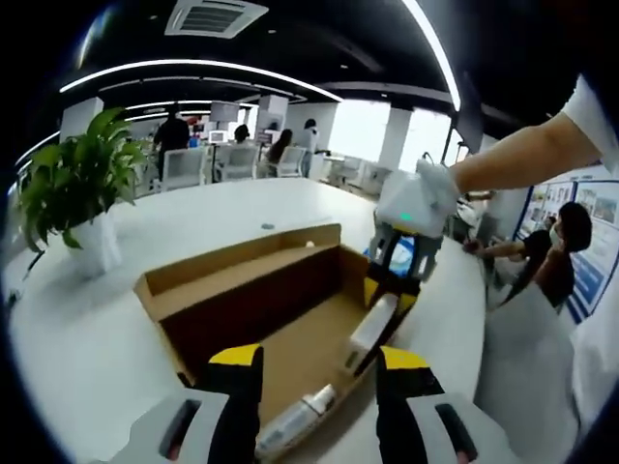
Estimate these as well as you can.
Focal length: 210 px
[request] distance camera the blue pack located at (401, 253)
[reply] Looks like 47 cm.
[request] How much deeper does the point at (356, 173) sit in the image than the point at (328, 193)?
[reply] 372 cm, approximately.
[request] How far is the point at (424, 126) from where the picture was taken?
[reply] Approximately 389 cm.
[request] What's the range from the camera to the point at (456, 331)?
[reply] 31 cm or so.
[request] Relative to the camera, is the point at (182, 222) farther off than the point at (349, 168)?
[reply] nope
